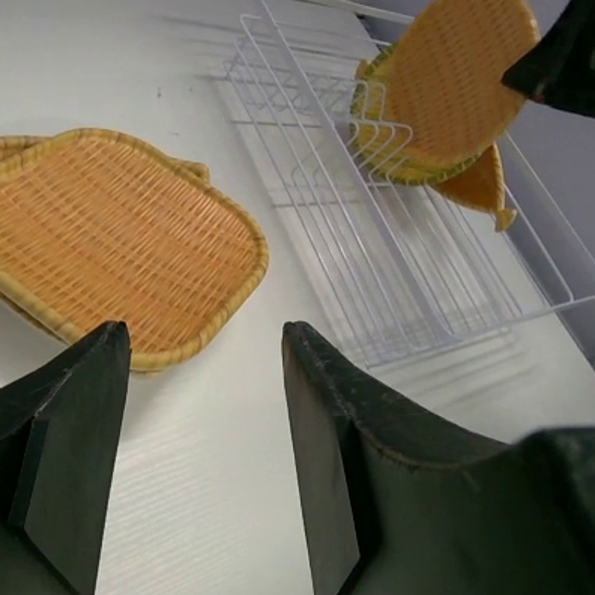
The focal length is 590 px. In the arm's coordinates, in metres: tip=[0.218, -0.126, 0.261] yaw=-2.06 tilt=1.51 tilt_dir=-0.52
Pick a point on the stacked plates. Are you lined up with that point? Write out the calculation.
Stacked plates: at (102, 235)
Where the gripper would land, going straight down: (7, 525)
Offset right in the image ≈ 0.016 m
Offset up in the image ≈ 0.173 m
Image right, in the arm's axes = (cos(yaw), sin(yaw)) = (cos(-2.06), sin(-2.06)) = (-0.470, -0.883)
Image up, in the arm's axes = (-sin(yaw), cos(yaw)) = (0.883, -0.470)
Move = offset right * image right + offset up * image up = 0.016 * (-0.470, -0.883) + 0.173 * (0.883, -0.470) = (0.145, -0.095) m
Target = tip + move = (0.218, -0.126) + (0.145, -0.095) = (0.363, -0.221) m
Length of the move = sqrt(0.145^2 + (-0.095)^2) = 0.173 m
Lined up (within 0.02 m)? 0.173 >= 0.02, so no
